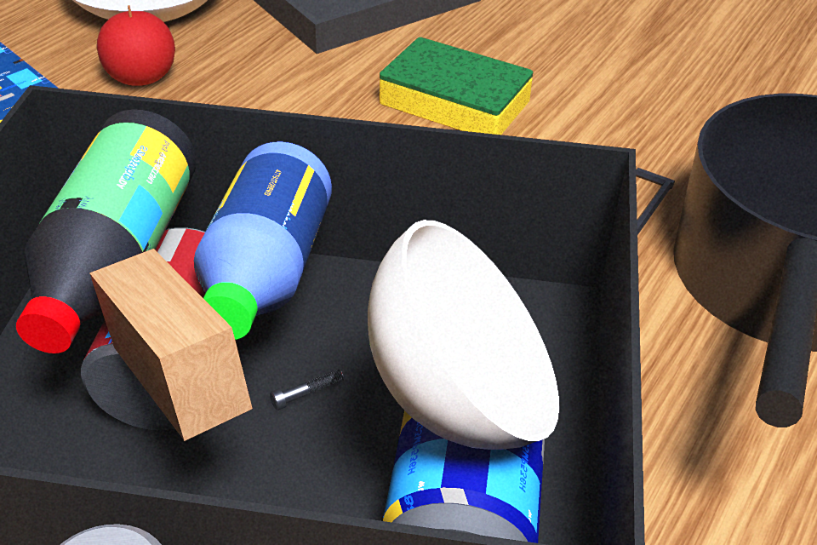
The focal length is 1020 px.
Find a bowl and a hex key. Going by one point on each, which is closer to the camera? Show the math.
Bowl: at (465, 339), depth ≈ 55.0 cm
Hex key: at (658, 196), depth ≈ 79.1 cm
Depths: 55.0 < 79.1
Closer to the camera: bowl
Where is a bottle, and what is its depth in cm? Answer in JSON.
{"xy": [102, 220], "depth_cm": 56.9}
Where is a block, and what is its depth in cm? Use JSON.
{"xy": [173, 342], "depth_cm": 47.3}
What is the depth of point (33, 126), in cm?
68.3
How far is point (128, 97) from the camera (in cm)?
67.1
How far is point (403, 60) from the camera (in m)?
0.881
